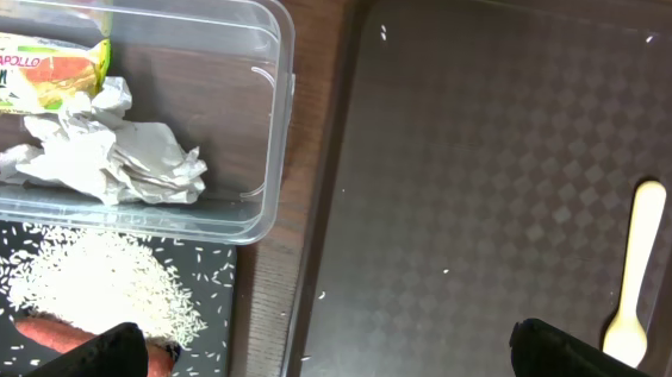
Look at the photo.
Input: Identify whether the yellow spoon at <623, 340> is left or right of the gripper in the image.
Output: right
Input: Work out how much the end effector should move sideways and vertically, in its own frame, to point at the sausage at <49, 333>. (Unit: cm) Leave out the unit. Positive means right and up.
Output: [-22.3, -15.7]
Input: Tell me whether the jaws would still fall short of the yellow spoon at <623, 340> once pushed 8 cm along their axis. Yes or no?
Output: Yes
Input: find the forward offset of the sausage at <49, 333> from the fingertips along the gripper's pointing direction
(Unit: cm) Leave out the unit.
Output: 16.1
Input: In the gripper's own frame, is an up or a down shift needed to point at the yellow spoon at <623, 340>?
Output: down
